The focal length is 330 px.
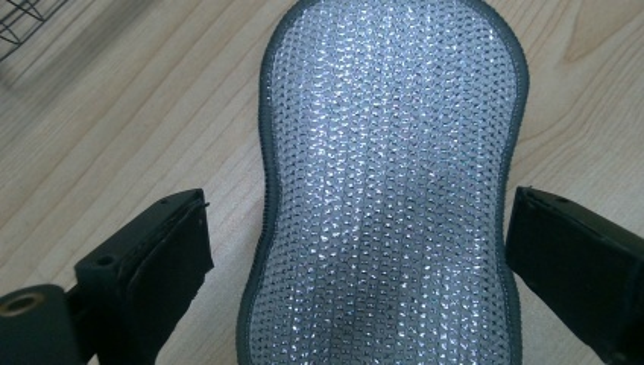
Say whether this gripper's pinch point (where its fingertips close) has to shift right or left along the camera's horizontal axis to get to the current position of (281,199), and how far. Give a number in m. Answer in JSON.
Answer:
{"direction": "left", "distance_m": 0.025}

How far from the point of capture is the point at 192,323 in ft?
0.434

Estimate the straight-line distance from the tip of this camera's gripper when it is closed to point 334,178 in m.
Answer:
0.011

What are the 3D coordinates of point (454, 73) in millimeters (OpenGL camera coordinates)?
(49, 40, -121)

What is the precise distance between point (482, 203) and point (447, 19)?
0.070 m

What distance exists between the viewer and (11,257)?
5.37 inches

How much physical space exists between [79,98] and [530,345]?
210 millimetres

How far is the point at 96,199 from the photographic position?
136 millimetres

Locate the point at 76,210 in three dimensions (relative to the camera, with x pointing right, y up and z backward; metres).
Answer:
(-0.103, -0.012, -0.137)

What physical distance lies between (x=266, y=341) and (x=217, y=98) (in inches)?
3.84

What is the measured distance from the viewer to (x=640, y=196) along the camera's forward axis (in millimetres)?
126

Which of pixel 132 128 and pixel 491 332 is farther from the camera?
pixel 132 128

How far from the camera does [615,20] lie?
13.2 cm

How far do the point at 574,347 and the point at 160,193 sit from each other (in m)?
0.174

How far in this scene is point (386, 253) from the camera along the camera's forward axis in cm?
11.6

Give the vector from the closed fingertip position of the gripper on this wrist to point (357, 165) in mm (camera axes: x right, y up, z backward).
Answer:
(3, 14, -5)

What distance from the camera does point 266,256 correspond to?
0.123 metres

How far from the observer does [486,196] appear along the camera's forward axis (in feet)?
0.390

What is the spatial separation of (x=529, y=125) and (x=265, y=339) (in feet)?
0.428

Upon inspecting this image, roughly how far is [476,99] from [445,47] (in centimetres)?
2.2

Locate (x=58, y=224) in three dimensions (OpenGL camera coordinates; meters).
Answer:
(-0.110, -0.017, -0.137)

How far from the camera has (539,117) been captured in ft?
0.425

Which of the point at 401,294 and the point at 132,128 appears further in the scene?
the point at 132,128

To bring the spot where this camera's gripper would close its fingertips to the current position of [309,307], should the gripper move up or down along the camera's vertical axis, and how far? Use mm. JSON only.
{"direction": "down", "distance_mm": 37}
